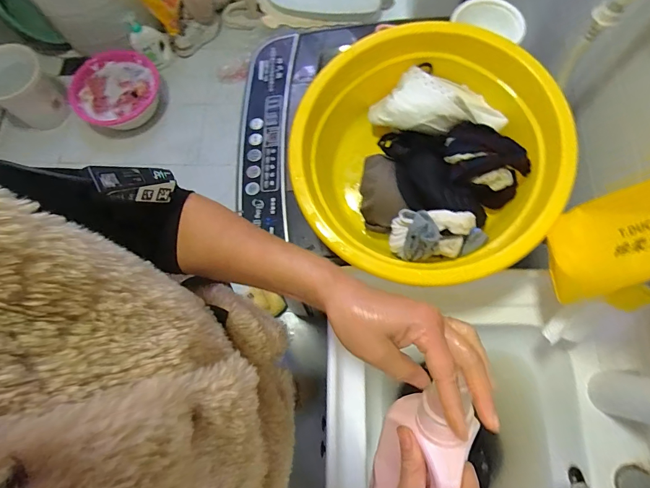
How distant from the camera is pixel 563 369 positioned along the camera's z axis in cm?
58.5

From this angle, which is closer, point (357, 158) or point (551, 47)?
point (357, 158)

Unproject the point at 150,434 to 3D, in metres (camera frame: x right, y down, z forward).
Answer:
(-0.090, 0.099, 0.197)

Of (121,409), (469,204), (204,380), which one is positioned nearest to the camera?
(121,409)

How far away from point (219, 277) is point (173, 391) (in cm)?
15.4

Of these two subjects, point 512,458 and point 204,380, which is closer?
point 204,380

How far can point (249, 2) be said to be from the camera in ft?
5.617

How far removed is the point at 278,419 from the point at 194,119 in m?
1.548

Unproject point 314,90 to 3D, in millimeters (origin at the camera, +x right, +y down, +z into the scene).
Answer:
(-14, -218, 538)

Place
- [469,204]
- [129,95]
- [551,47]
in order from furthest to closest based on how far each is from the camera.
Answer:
[129,95], [551,47], [469,204]

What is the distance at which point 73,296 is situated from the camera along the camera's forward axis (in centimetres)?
22.0

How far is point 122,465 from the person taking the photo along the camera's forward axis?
0.180 metres

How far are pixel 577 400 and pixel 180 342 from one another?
591 mm

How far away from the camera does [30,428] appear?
0.550 ft

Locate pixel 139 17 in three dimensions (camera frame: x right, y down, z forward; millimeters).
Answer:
(-730, -891, 1493)

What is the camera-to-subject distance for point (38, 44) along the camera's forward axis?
1630 millimetres

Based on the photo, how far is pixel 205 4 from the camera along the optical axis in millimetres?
1662

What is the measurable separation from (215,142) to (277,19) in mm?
564

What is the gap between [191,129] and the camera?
5.511 ft

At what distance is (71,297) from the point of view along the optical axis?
219mm

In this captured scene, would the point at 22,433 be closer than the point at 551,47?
Yes

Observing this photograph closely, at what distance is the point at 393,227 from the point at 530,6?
77.2 centimetres

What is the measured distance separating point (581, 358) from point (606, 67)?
500mm
